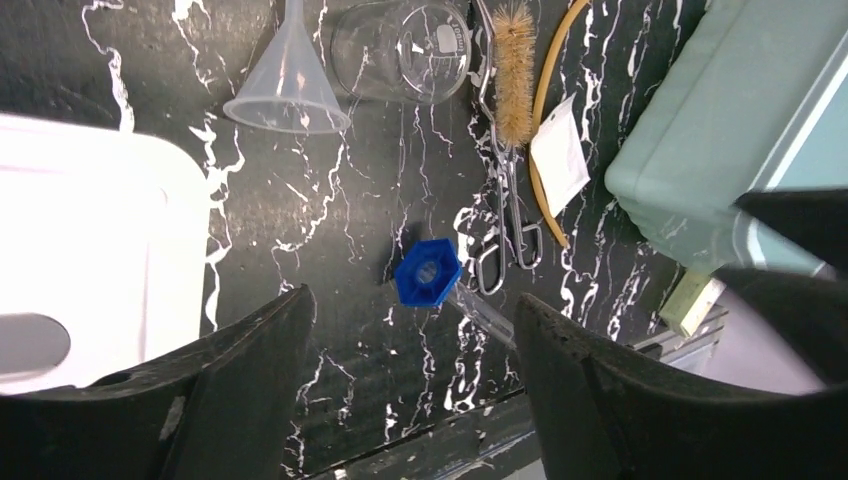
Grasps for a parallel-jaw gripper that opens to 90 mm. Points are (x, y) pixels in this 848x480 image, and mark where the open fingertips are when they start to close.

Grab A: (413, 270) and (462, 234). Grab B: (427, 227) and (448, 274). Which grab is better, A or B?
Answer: B

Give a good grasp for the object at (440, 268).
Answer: [[394, 318], [455, 225]]

